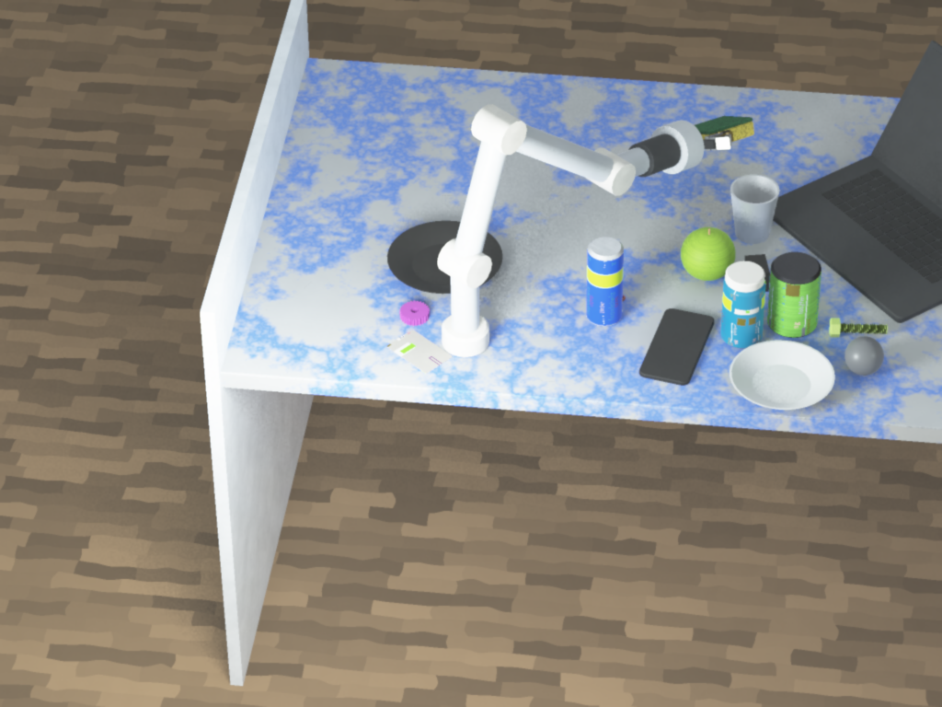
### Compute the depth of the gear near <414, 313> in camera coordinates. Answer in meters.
4.90m

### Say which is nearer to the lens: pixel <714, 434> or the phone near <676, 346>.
The phone near <676, 346>

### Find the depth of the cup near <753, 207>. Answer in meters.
4.98m

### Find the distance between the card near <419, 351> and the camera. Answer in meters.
4.86m

